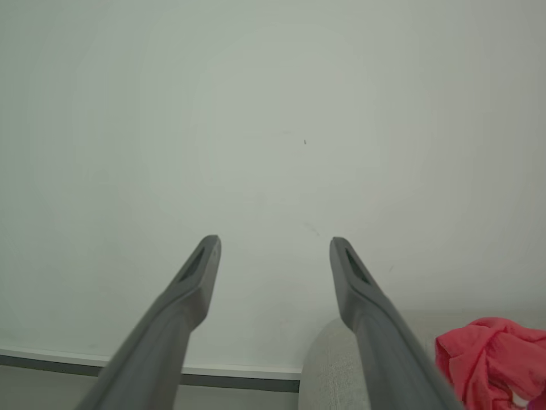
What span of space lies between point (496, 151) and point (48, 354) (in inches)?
44.05

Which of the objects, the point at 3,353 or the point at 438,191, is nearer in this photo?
the point at 438,191

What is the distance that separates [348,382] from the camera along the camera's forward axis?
12.16 inches

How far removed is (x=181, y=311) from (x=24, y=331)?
36.50 inches

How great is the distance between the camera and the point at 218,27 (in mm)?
466

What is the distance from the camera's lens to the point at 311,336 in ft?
1.967

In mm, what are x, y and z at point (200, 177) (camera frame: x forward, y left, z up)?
(533, 139, 52)

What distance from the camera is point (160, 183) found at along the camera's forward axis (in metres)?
0.545

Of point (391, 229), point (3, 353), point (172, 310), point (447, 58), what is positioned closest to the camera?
point (172, 310)

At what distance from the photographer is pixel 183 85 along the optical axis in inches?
19.51

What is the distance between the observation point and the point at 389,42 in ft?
1.448

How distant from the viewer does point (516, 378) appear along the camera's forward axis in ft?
0.542

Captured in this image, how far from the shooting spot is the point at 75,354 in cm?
69.0

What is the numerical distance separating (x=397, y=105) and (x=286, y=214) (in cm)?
26.7

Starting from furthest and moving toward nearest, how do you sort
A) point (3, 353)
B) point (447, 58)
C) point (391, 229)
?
1. point (3, 353)
2. point (391, 229)
3. point (447, 58)

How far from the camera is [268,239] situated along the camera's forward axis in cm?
55.1

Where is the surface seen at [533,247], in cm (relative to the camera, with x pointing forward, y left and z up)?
(49.1, -49.2, -8.0)

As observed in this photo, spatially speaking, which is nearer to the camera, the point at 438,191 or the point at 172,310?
the point at 172,310

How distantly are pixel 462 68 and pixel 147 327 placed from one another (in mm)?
553

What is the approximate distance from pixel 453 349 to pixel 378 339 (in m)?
0.220

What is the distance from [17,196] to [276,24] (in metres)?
0.625

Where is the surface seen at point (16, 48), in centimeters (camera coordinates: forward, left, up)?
(51.0, 46.9, 28.7)
